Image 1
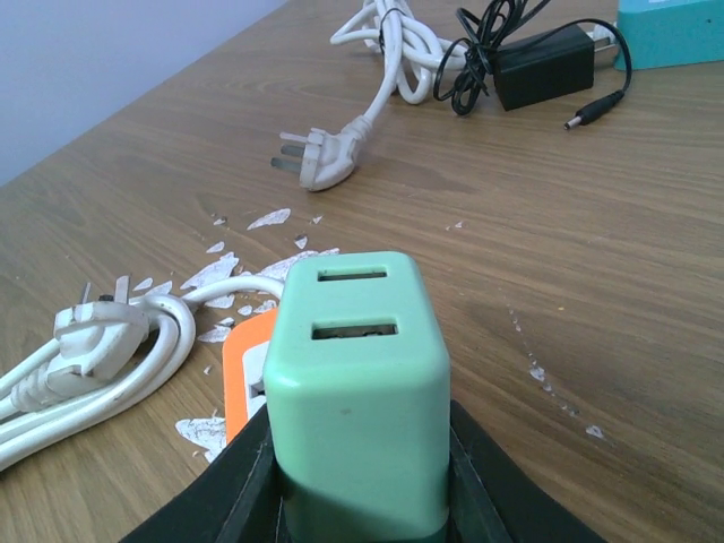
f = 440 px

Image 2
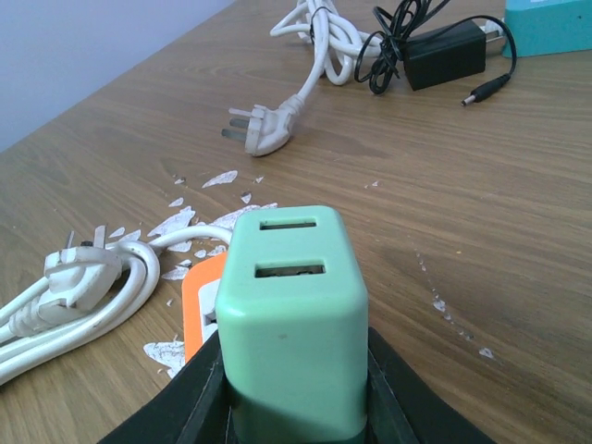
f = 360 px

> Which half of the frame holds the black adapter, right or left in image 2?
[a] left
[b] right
b
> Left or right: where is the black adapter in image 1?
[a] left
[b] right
b
